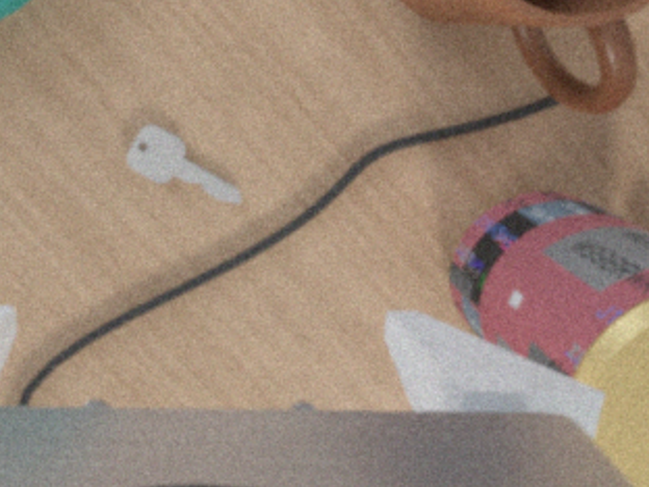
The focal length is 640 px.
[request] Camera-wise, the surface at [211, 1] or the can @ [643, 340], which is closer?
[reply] The can @ [643, 340].
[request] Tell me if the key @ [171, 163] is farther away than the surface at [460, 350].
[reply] Yes.
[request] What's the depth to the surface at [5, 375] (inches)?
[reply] 11.5 in.
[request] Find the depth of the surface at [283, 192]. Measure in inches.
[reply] 11.3 in.
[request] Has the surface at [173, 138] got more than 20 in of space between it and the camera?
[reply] No.
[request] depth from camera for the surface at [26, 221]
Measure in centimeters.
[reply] 27.0 cm.
